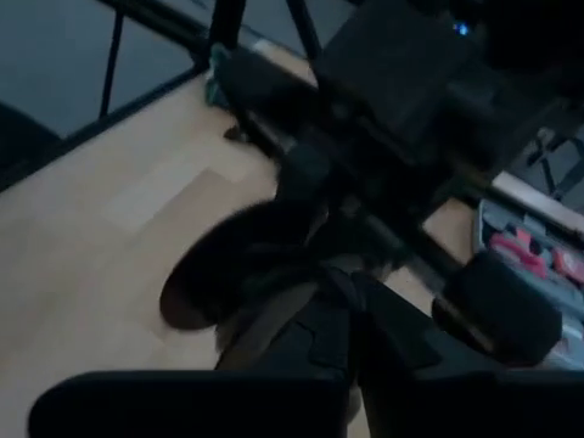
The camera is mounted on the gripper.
Depth order question: does pixel x=583, y=166 come after pixel x=495, y=357 going away from the camera?
=> yep
Kindly provide the distance between pixel x=28, y=313 and pixel x=29, y=39.
=> approximately 200.2 centimetres
What's the distance between pixel x=495, y=357 and pixel x=503, y=85?
=> approximately 9.2 centimetres
For pixel x=503, y=85 and pixel x=29, y=39, which is farther from the camera?
=> pixel x=29, y=39
